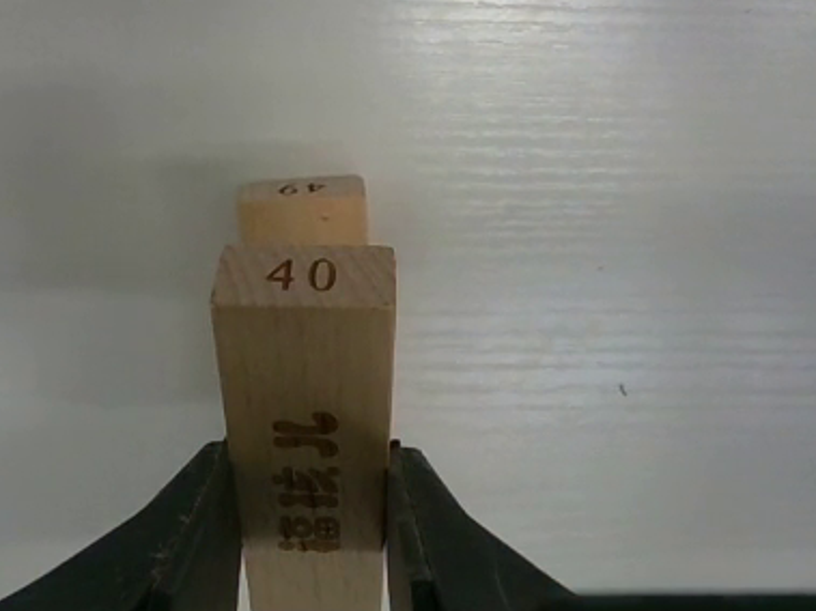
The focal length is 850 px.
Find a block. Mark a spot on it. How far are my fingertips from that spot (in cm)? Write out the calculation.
Where the fingertips would meet: at (314, 461), depth ≈ 14.9 cm
Block: at (304, 317), depth ≈ 11.3 cm
Forward = object depth - fingertip depth = 11.3 - 14.9 = -3.6 cm
Right of the fingertips ≈ 0.0 cm
Down from the fingertips ≈ -2.4 cm
Total distance = √(forward² + right² + down²) = √((-3.6)² + 0.0² + (-2.4)²) = 4.3 cm
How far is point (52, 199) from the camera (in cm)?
17.0
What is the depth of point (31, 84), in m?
0.160
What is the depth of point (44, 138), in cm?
16.4
